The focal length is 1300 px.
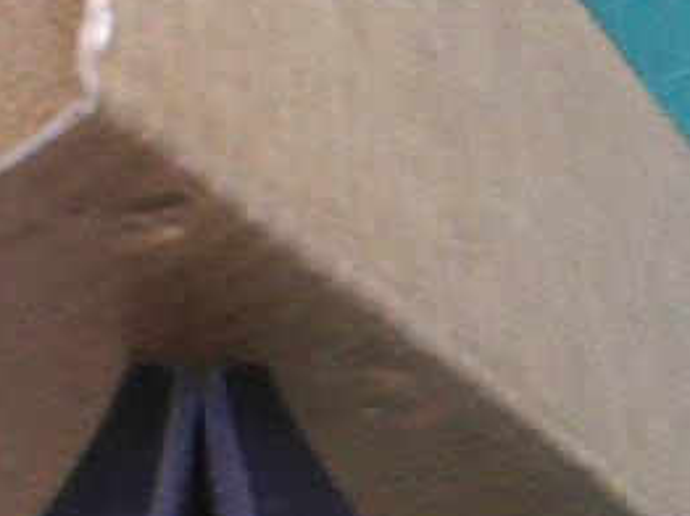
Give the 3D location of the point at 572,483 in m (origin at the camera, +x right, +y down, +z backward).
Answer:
(0.024, 0.024, -0.148)

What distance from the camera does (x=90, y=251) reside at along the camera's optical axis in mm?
106

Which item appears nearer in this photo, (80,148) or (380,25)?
(80,148)

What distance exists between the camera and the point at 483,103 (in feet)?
0.532

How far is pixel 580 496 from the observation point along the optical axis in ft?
0.495

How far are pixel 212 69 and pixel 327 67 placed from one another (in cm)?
2.2

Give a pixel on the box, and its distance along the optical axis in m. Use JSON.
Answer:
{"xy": [396, 72], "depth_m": 0.141}

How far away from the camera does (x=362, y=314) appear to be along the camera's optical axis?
0.384 feet

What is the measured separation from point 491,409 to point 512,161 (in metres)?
0.041

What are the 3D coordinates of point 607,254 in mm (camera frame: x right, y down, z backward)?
(35, -1, -184)

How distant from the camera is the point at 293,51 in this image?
0.120 meters

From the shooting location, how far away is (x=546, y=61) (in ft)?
0.642

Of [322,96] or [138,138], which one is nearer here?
[138,138]

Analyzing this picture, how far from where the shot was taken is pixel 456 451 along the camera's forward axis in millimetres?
139

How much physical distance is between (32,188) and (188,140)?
13 mm

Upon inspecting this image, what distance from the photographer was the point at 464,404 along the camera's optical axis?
0.431 ft
